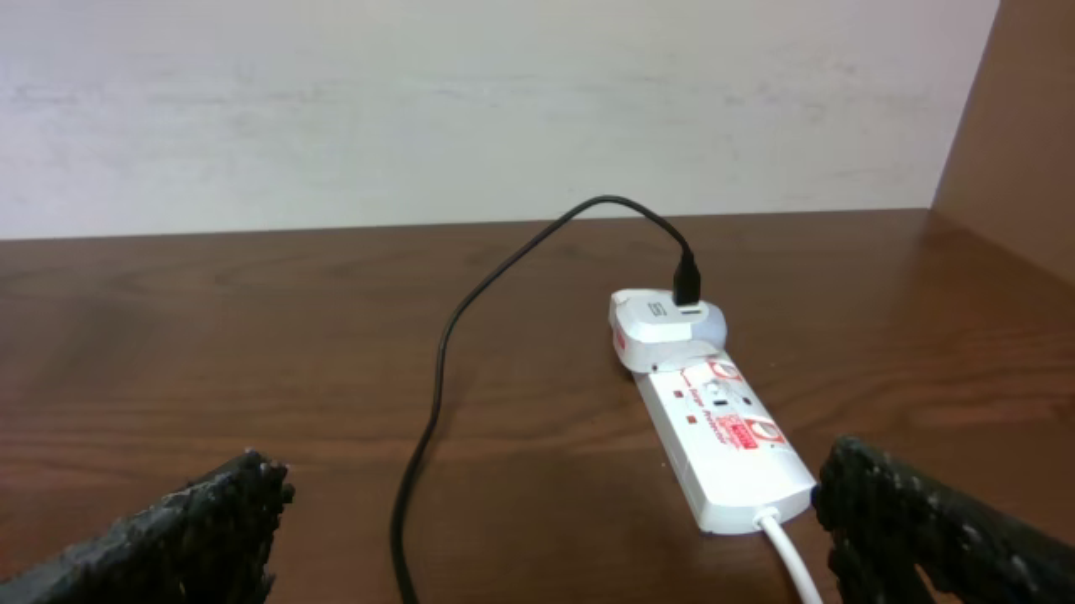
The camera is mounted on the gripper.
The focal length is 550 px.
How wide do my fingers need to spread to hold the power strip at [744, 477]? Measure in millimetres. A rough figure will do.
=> 63 millimetres
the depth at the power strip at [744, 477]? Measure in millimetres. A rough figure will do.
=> 278 millimetres
